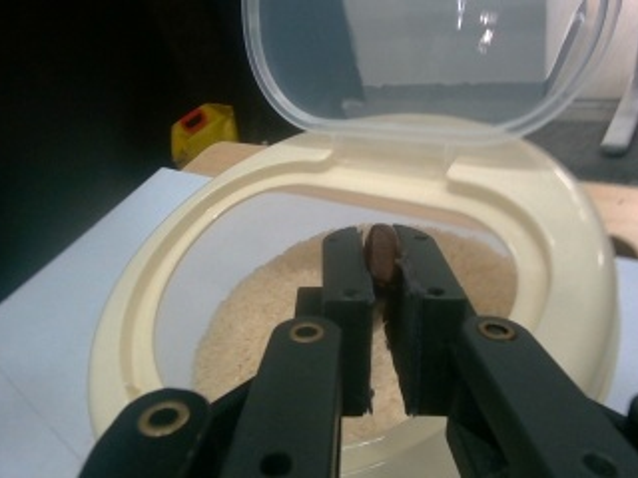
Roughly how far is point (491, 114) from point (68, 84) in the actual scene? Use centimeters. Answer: 128.3 centimeters
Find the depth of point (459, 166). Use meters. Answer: 0.173 meters
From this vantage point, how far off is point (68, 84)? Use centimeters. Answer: 116.1 centimeters
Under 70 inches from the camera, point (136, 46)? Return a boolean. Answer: True
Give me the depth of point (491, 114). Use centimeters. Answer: 16.8 centimeters
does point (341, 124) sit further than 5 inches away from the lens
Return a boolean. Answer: True
